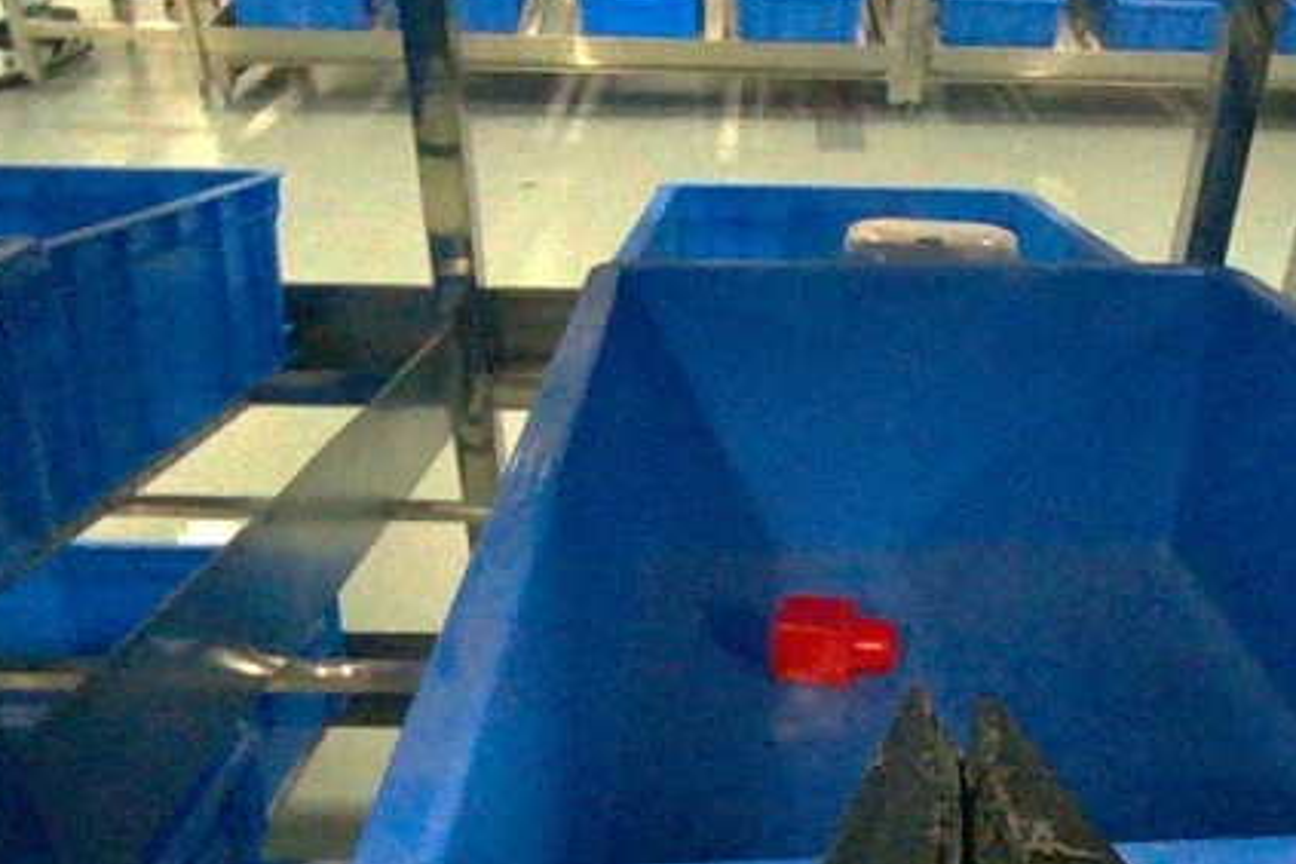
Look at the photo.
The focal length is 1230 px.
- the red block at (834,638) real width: 4.3 cm
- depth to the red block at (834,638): 57.9 cm
